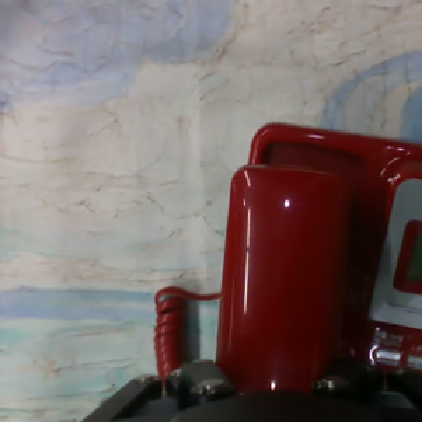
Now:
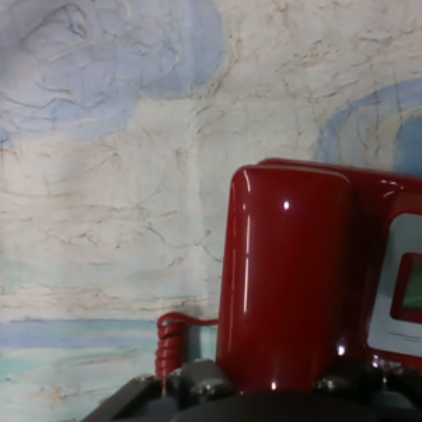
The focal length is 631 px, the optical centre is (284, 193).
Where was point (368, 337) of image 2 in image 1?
[369, 309]
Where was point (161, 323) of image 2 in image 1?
[159, 298]
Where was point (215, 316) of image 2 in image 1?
[214, 288]
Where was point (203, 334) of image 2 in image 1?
[203, 308]
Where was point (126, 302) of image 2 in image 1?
[124, 272]
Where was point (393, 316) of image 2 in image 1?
[396, 287]
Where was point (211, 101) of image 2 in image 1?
[214, 67]
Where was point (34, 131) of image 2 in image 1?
[34, 94]
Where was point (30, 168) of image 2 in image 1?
[28, 133]
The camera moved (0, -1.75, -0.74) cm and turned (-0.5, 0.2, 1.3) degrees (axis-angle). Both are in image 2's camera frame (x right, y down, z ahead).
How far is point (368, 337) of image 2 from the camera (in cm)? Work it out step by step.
In image 1: (369, 309)
Lens distortion: small
With the camera's turn undone = (369, 309) rotated by (0.5, -0.2, -1.3) degrees = (369, 301)
Shift in y = 301 − 337 = -36 px
Pixels from centre = 301 − 193 = 108 px
Depth = (focal length × move down − pixels from centre × move ahead) / shift = (631 × (-1.75) − 108 × (-0.74)) / (-36) = (-1104.25 − (-79.92)) / (-36) = -1024.33 / (-36) = 28.5 cm
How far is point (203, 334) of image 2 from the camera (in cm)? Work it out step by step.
In image 1: (203, 308)
Lens distortion: small
With the camera's turn undone = (203, 308) rotated by (0.5, -0.2, -1.3) degrees = (203, 304)
Shift in y = 304 − 334 = -30 px
Pixels from centre = 304 − 193 = 111 px
Depth = (focal length × move down − pixels from centre × move ahead) / shift = (631 × (-1.75) − 111 × (-0.74)) / (-30) = (-1104.25 − (-82.14)) / (-30) = -1022.11 / (-30) = 34.1 cm
